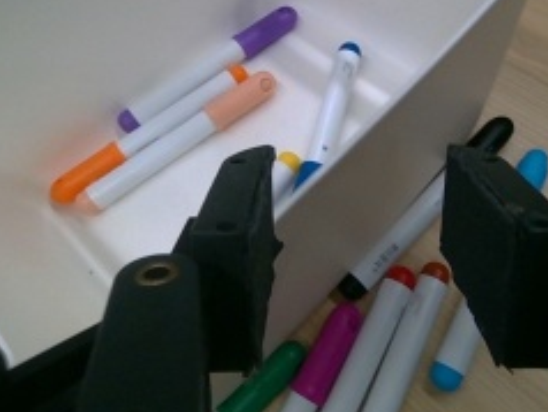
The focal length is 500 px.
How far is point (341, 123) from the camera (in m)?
0.29
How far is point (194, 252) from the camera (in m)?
0.07
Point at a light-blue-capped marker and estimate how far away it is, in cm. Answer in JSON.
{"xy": [459, 348], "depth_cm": 22.7}
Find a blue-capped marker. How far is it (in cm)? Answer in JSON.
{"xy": [348, 54], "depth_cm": 31.1}
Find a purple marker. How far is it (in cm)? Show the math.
Pixel: (240, 49)
Edge pixels: (120, 126), (296, 12)
Size in the image = √((296 − 120)² + (126 − 12)²) = 210 px
True size ≈ 13.2 cm
Depth = focal length × true size ÷ size in the image = 500 × 13.2 ÷ 210 = 31.4 cm
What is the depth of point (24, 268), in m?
0.24
